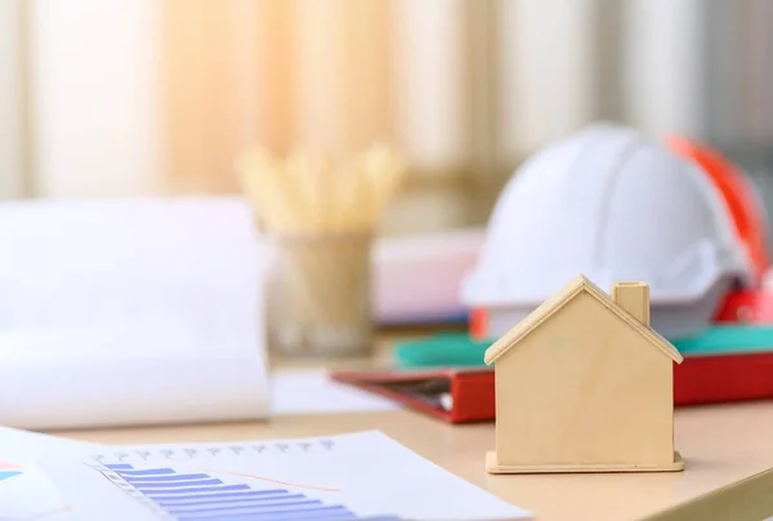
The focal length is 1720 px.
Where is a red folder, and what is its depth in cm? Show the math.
Position in the image: (433, 391)
Opposite edges: (331, 377), (492, 400)
Apparent span = sqrt((492 - 331)^2 + (400 - 377)^2) = 163 px
True span ≈ 10.7 cm
Depth = focal length * true span / apparent span = 1720 * 10.7 / 163 = 112.9 cm
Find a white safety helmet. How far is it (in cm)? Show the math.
Position in the image: (608, 225)
Opposite edges: (487, 232), (729, 217)
Apparent span = sqrt((729 - 487)^2 + (232 - 217)^2) = 242 px
True span ≈ 18.4 cm
Depth = focal length * true span / apparent span = 1720 * 18.4 / 242 = 130.8 cm
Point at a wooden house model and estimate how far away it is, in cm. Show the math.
Position in the image: (584, 387)
Opposite edges: (524, 472), (646, 284)
Apparent span = sqrt((646 - 524)^2 + (472 - 284)^2) = 224 px
True span ≈ 12.4 cm
Depth = focal length * true span / apparent span = 1720 * 12.4 / 224 = 95.2 cm
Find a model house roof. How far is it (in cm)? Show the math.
Position in the image: (567, 298)
Opposite edges: (487, 350), (665, 339)
Apparent span = sqrt((665 - 487)^2 + (350 - 339)^2) = 178 px
True span ≈ 9.9 cm
Depth = focal length * true span / apparent span = 1720 * 9.9 / 178 = 95.7 cm
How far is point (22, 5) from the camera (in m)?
2.036
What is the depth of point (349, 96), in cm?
243.4
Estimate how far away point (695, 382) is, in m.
1.137
